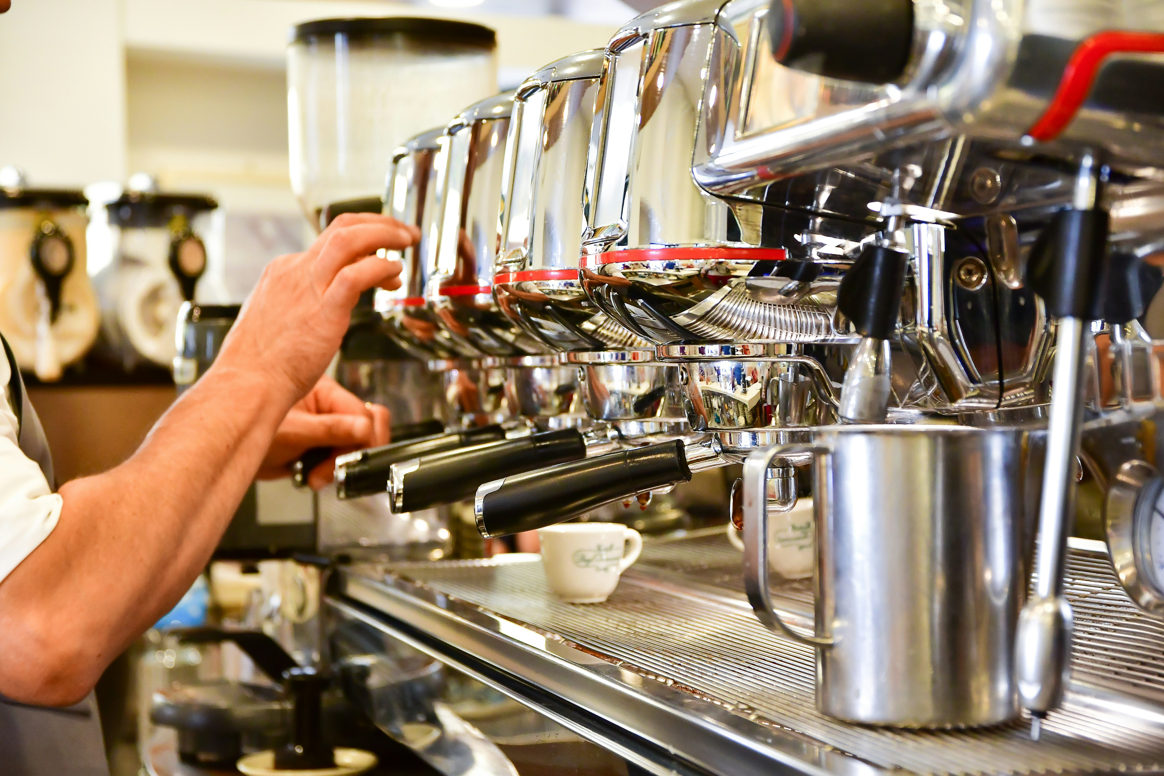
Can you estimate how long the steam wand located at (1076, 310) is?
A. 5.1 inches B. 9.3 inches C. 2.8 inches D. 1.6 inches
B. 9.3 inches

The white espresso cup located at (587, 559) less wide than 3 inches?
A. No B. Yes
B. Yes

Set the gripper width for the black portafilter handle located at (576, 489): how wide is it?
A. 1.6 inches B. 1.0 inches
B. 1.0 inches

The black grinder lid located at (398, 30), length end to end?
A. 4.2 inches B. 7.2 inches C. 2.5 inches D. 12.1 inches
B. 7.2 inches

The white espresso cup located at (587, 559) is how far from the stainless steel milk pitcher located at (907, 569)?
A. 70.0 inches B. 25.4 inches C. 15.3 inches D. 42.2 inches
C. 15.3 inches

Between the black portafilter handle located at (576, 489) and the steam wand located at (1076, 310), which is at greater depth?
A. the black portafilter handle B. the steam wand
A. the black portafilter handle

